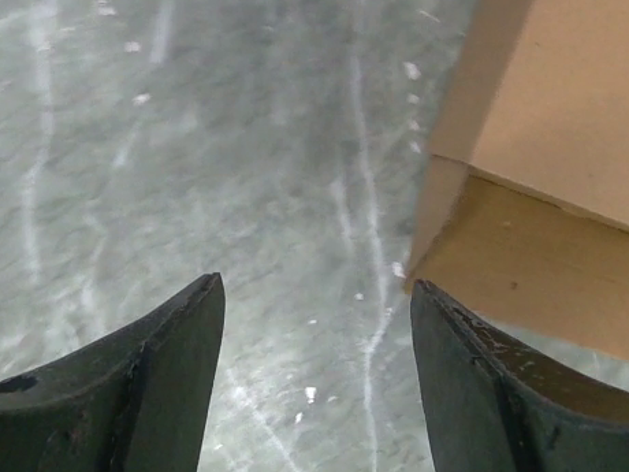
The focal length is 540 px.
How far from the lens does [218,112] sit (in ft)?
0.699

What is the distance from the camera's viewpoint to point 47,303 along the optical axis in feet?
0.744

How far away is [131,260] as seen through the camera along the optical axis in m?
0.224

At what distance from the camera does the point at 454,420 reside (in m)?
0.105

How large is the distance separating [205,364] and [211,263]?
0.324ft

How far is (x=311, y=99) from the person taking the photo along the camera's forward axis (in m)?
0.213

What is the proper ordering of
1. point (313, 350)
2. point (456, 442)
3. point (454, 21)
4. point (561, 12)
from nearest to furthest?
point (456, 442) < point (561, 12) < point (454, 21) < point (313, 350)

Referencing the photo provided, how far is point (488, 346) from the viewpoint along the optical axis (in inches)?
3.84

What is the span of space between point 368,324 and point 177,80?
0.129 meters

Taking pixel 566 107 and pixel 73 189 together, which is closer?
pixel 566 107

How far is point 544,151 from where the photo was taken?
0.158 m

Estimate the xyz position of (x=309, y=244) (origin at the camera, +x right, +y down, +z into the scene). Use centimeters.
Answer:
(-0.2, 0.3, 22.6)

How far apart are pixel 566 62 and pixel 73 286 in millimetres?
203

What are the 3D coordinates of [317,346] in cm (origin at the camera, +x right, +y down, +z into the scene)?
(0.2, 4.8, 23.5)

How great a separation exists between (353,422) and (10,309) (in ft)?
0.513

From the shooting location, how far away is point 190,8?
20.4 cm

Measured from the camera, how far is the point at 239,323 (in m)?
0.232

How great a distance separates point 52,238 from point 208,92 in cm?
8.8

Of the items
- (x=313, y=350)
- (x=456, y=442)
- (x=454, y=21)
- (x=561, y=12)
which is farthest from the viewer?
(x=313, y=350)

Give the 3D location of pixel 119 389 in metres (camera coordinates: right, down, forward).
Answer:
(-0.029, 0.023, 0.081)

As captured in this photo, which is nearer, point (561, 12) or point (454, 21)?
point (561, 12)

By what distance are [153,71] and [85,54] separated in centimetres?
2.7
